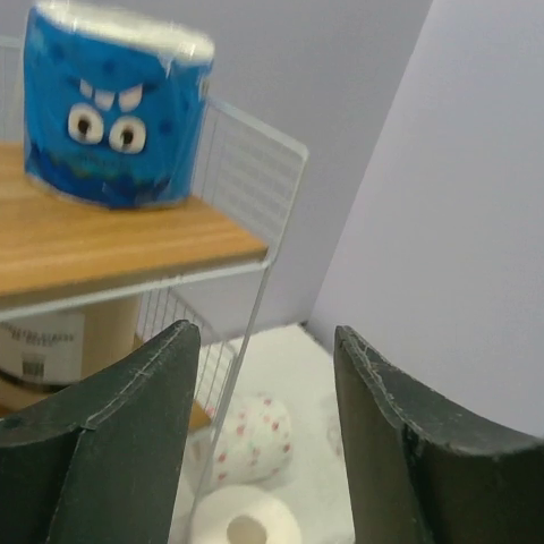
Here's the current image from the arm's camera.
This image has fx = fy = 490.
Operator: Would a small pan to the left move the labelled tan roll @ (44, 350) closer to the edge of the picture? Return JSON.
Robot: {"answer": "no"}
Operator: Which side of centre, right or left, is the only one the labelled tan roll @ (44, 350) is present in? Return JSON.
Robot: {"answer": "left"}
Operator: The cartoon-faced blue roll @ (115, 62) would end up on which side, left or right, if the picture were turned through 360°? Return JSON.
Robot: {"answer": "left"}
